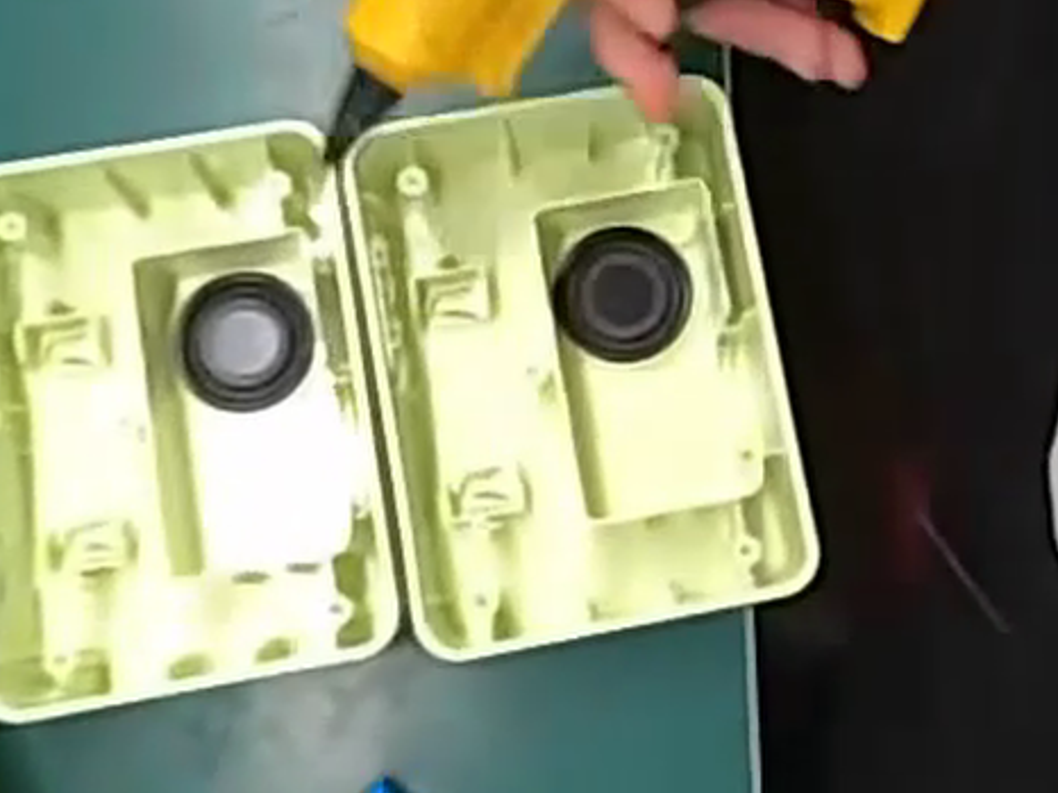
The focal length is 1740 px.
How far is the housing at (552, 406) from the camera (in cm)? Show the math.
Endpoints: (519, 100), (621, 633)
True size ≈ 15.0 cm
Size in pixels = √((621 - 519)² + (633 - 100)²) = 543 px
Depth = focal length × true size / size in pixels = 1740 × 15.0 / 543 = 48.1 cm
